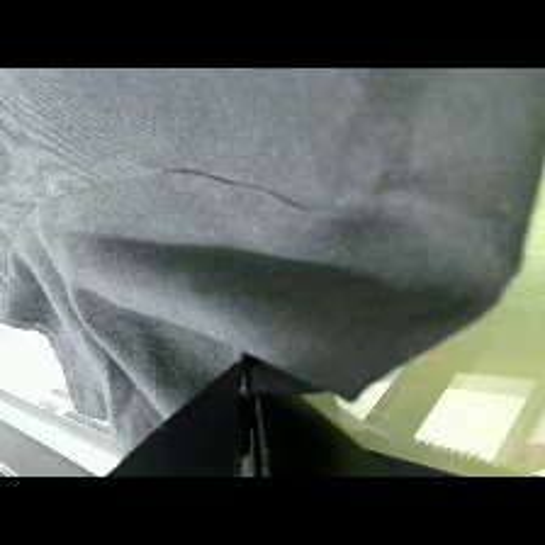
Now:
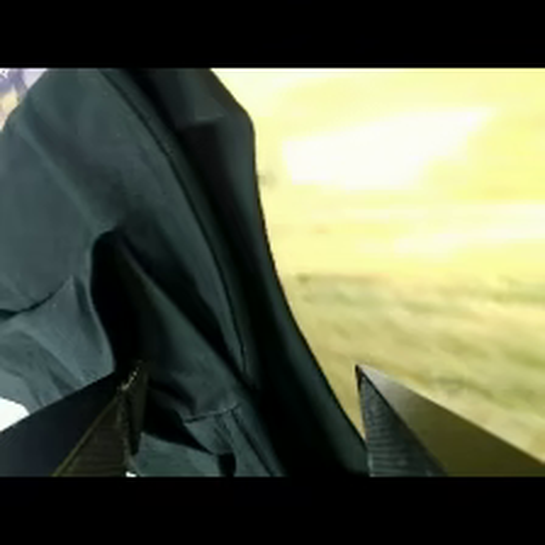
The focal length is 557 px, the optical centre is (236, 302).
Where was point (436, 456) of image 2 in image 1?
on the gripper
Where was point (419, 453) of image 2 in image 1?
on the gripper
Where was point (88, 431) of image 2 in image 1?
on the gripper
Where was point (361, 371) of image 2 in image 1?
on the gripper
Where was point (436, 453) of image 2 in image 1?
on the gripper
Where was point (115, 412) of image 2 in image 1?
on the gripper
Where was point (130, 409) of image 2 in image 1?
on the gripper
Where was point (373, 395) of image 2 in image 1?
on the gripper
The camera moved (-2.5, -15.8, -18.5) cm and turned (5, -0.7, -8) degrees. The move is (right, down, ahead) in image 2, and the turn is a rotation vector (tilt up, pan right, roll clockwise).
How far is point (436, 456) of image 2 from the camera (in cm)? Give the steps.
In image 1: it moves with the camera, so can't triangulate
Depth by eye: about 11.3 cm
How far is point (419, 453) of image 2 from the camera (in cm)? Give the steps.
In image 1: it moves with the camera, so can't triangulate
Depth by eye: about 12.1 cm
